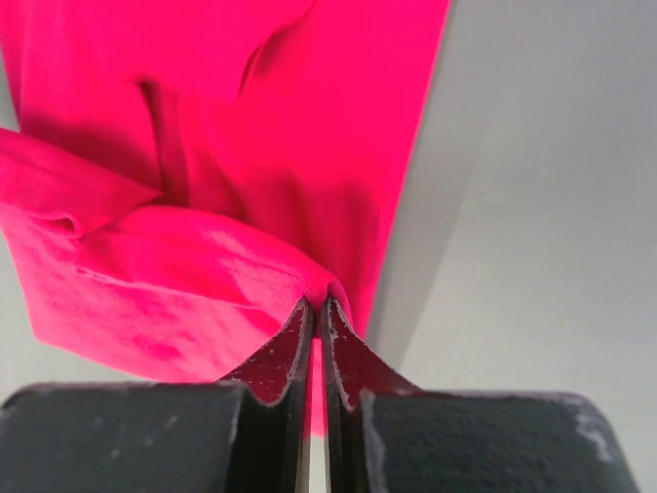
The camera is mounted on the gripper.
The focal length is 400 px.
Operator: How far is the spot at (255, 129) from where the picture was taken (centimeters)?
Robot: 18.5 centimeters
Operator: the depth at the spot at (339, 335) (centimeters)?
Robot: 10.5 centimeters
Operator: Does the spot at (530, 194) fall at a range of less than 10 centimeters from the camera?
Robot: no
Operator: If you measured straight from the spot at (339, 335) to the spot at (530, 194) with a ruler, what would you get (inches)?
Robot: 5.1 inches
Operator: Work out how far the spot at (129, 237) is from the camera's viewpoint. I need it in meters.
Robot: 0.186 meters
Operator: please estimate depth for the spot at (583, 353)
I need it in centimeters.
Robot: 21.2 centimeters
